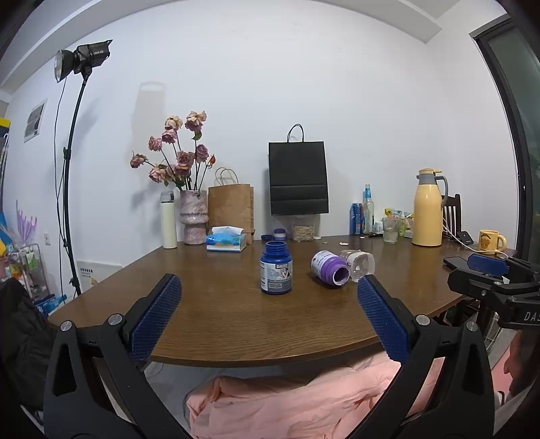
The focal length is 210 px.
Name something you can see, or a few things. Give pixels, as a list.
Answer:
- clear cup (359,265)

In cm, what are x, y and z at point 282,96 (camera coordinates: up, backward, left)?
(61.3, -96.1, -7.7)

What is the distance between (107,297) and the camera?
30.7 centimetres

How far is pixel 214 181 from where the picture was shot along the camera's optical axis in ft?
3.14

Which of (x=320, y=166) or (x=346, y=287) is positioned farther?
(x=320, y=166)

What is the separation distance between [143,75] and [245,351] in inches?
54.48

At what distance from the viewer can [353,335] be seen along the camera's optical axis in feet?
0.76

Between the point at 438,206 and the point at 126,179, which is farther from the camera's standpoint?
the point at 126,179

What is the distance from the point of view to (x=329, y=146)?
1.00 metres

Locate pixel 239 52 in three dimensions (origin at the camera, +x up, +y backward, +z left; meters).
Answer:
(0.921, -0.917, 0.166)

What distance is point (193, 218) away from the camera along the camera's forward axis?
846mm

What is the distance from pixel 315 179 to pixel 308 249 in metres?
0.31

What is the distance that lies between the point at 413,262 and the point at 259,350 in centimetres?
51.5

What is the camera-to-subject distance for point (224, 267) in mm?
559

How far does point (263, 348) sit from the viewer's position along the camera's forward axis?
0.22 metres

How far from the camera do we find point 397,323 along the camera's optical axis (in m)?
0.06

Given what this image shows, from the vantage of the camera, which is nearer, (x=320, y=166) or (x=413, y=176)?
(x=320, y=166)

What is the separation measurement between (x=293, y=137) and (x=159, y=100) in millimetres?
751
